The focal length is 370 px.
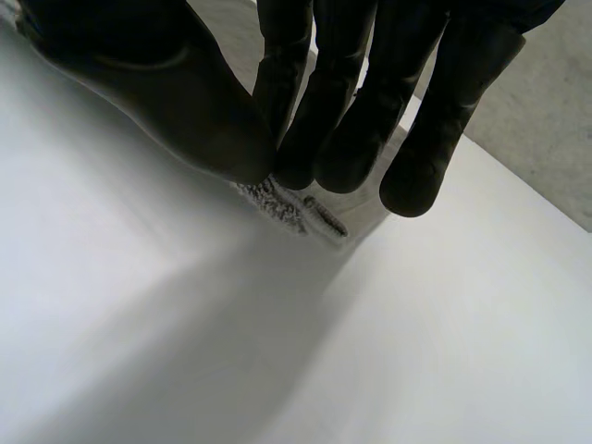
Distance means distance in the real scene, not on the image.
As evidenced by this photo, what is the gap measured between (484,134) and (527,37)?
5.68 inches

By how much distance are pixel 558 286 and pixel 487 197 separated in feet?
0.448

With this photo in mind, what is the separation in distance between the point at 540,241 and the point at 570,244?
69 millimetres

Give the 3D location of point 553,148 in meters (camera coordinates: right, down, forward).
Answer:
(0.390, -0.106, 0.540)

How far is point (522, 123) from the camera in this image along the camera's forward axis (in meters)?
0.552

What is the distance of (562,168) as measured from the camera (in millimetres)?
542

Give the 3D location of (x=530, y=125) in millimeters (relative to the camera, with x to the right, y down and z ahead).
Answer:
(360, -142, 546)

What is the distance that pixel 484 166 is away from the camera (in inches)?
21.64

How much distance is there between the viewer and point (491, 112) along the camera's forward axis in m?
0.570

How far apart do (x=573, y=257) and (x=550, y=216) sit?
7.5 cm

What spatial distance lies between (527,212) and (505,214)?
2.35 inches

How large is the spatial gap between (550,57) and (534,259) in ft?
0.951

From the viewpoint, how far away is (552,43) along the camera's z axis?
0.496m

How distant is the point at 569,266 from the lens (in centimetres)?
46.3

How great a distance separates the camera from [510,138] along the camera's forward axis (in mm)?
568

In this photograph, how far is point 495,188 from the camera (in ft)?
1.697

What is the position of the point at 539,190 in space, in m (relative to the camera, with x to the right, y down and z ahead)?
(0.390, -0.046, 0.570)

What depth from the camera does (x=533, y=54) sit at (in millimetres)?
512
